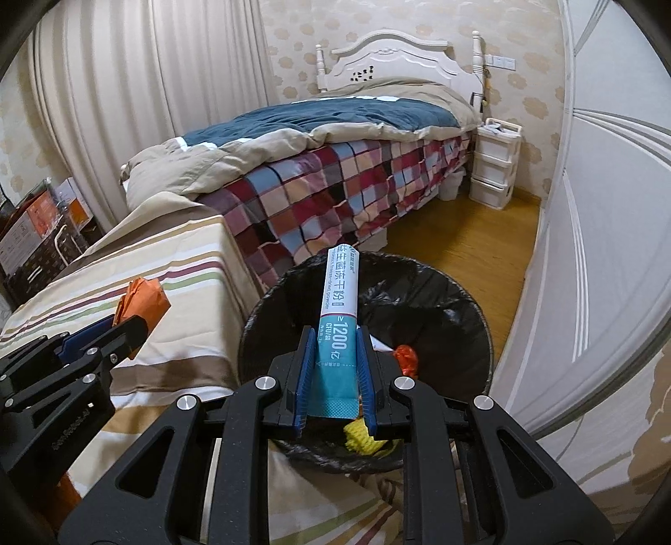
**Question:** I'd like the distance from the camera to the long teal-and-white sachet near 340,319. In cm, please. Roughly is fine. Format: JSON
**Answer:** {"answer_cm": 12}

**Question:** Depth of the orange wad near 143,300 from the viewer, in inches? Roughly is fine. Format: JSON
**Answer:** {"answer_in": 5}

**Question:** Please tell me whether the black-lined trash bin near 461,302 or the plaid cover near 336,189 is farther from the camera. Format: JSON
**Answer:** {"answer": "plaid cover"}

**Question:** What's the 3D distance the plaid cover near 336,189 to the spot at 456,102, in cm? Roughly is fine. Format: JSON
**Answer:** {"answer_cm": 120}

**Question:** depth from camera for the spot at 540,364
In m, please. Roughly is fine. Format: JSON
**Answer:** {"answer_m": 0.31}

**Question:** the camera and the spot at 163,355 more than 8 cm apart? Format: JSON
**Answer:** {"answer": true}

